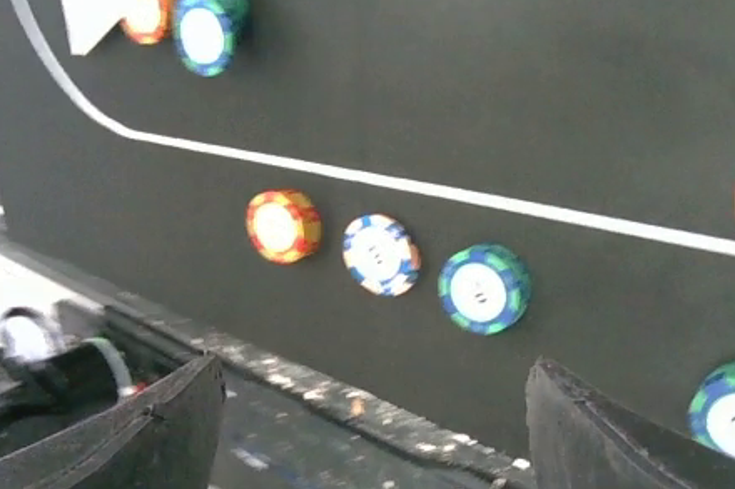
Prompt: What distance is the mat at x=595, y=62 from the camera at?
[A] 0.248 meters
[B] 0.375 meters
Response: A

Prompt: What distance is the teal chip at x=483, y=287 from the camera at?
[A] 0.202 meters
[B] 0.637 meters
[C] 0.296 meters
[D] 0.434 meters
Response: C

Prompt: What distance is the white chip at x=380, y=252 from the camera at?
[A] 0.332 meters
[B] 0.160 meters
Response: A

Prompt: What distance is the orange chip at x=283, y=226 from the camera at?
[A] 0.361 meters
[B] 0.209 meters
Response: A

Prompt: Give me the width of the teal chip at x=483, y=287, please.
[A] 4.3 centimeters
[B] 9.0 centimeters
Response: A

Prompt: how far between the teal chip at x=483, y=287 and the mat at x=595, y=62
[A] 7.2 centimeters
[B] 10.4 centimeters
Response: B

